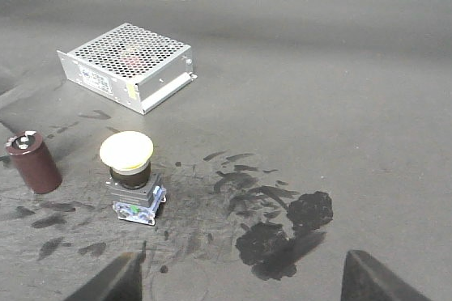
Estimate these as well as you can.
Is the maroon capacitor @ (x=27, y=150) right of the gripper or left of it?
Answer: Left.
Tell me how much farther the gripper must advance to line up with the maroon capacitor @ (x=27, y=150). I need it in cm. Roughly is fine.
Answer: 22 cm.
